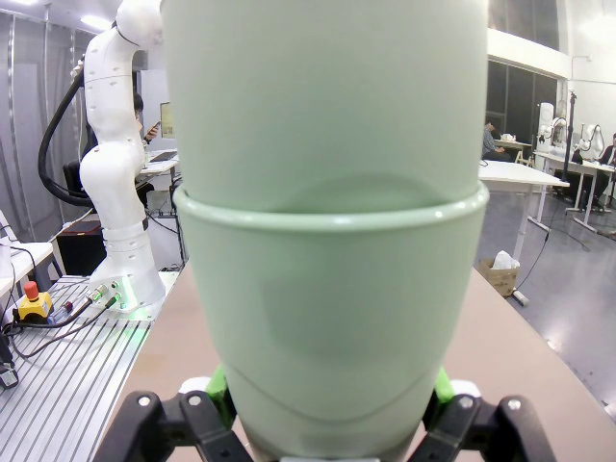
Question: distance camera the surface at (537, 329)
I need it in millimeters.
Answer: Roughly 1814 mm

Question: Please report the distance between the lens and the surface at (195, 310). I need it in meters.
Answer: Roughly 0.549 m

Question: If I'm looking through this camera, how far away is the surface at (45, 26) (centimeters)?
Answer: Roughly 276.3 cm

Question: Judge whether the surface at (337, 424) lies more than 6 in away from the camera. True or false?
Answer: False

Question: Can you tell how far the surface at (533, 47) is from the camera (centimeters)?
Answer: Roughly 473.5 cm

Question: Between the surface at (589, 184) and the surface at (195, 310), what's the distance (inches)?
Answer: Roughly 237.1 in

